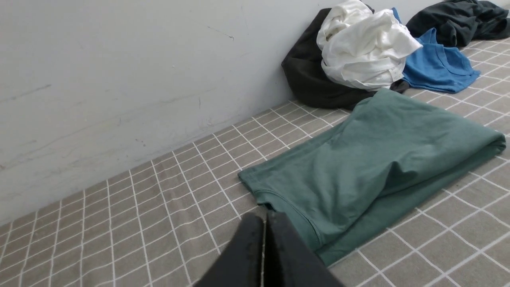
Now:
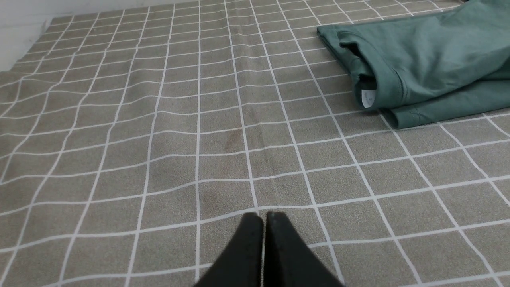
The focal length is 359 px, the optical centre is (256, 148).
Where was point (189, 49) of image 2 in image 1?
[131, 230]
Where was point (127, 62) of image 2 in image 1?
[76, 265]
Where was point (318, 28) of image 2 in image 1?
[238, 174]
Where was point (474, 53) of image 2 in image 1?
[362, 176]
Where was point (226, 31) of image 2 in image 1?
[160, 199]
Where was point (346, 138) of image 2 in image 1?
out of view
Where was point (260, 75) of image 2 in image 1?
[201, 241]
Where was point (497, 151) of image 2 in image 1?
[406, 266]
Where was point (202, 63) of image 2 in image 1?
[146, 244]
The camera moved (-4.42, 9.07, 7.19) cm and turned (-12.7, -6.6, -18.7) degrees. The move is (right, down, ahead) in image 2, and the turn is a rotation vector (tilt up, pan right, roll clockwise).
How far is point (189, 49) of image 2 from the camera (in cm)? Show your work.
Match in image 1: (131, 230)
Lens distortion: small
Without the rotation = (131, 230) rotated by (12.7, 6.6, 18.7) degrees = (171, 113)
Parallax in y = 113 - 49 = 64 px
Pixels from centre = 113 - 148 = -35 px
Depth = (focal length * move down - pixels from centre * move ahead) / parallax = (359 * 9.07 - (-35) * 7.19) / 64 = (3256.13 - (-251.65)) / 64 = 3507.78 / 64 = 54.8 cm
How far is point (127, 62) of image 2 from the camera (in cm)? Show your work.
Match in image 1: (76, 265)
Lens distortion: small
Without the rotation = (76, 265) rotated by (12.7, 6.6, 18.7) degrees = (116, 128)
Parallax in y = 128 - 62 = 66 px
Pixels from centre = 128 - 148 = -20 px
Depth = (focal length * move down - pixels from centre * move ahead) / parallax = (359 * 9.07 - (-20) * 7.19) / 66 = (3256.13 - (-143.8)) / 66 = 3399.93 / 66 = 51.5 cm
